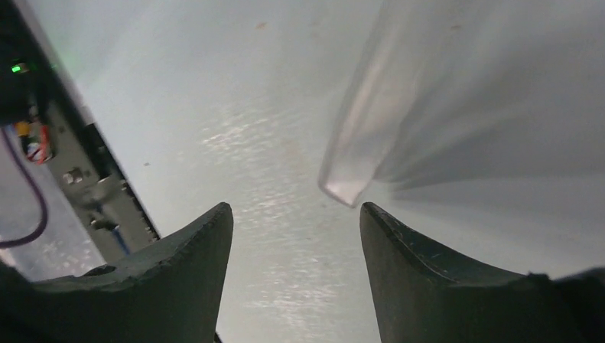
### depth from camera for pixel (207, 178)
Looking through the camera, pixel (207, 178) is about 21.3 cm away.

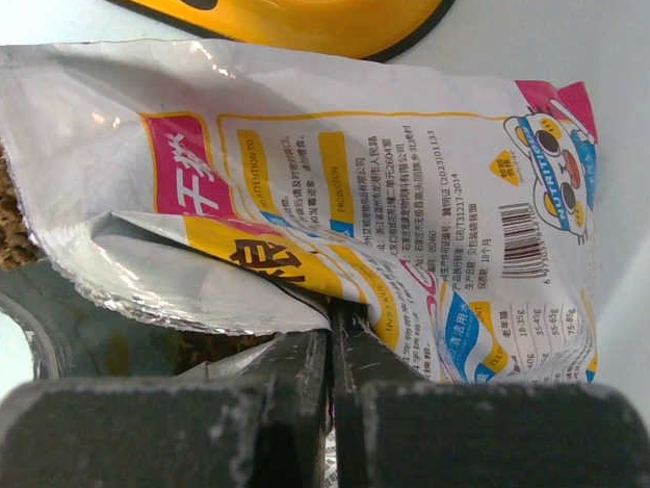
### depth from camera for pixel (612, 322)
Looking through the camera, pixel (612, 322) is about 30.8 cm away.

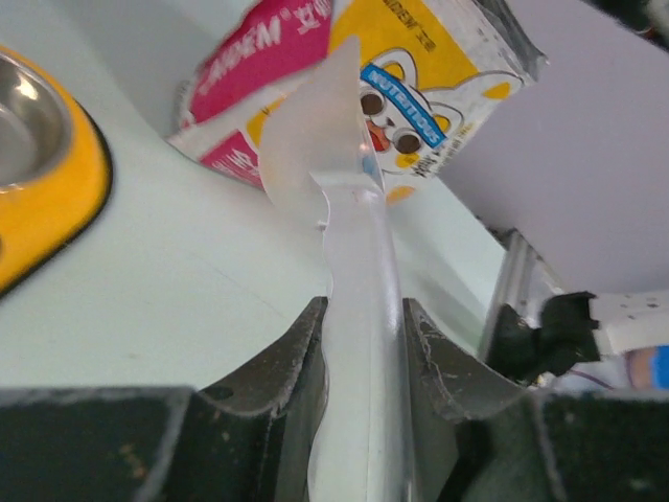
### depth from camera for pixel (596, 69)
Looking through the camera, pixel (596, 69) is about 64.4 cm away.

